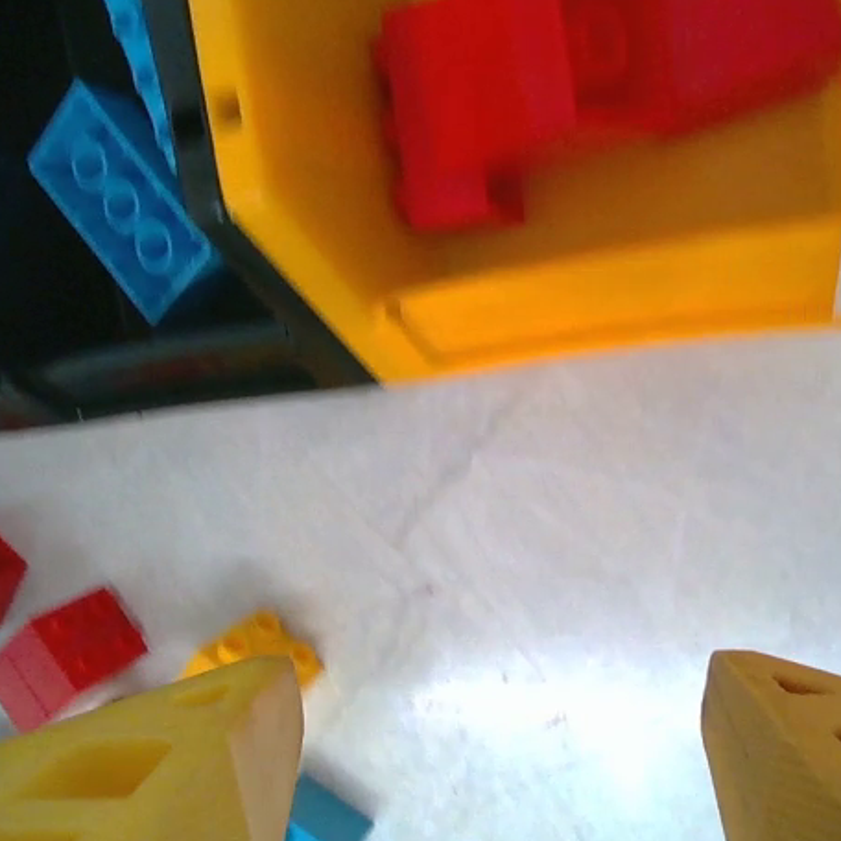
Input: Because of the small blue brick at pixel column 96, row 161, which side of the frame is the risky lane, left or right?
Output: left
Input: Suppose the small blue lego at pixel column 325, row 829 gets packed so it sits right over the small blue brick at pixel column 96, row 161. In the photo, does the small blue lego at pixel column 325, row 829 move right or left?
Output: left
Input: Would a small leftward shift of the gripper, as seen by the wrist camera, take it toward or away from the small blue lego at pixel column 325, row 829?
Output: toward
